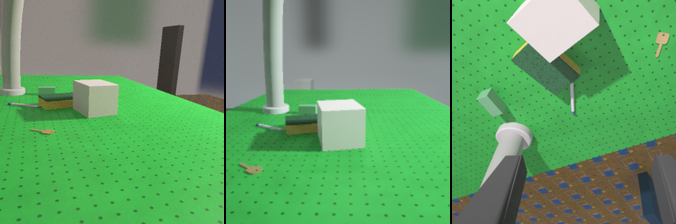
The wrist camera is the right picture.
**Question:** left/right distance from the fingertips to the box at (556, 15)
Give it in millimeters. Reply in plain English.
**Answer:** The arm's lateral step to align the jaws with the box at (556, 15) is 49 mm left.

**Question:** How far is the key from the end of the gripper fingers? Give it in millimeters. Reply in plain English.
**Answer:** Distance from the claw tips to the key is estimated at 371 mm.

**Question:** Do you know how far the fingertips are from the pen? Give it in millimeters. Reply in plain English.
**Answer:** The Euclidean distance from the gripper fingertips to the pen is 413 mm.

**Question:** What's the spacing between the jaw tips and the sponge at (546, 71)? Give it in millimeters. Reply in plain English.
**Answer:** The gap between the jaw tips and the sponge at (546, 71) is about 357 mm.

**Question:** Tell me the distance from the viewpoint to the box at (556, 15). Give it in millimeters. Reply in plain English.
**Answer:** The z-distance from the camera to the box at (556, 15) is 333 mm.

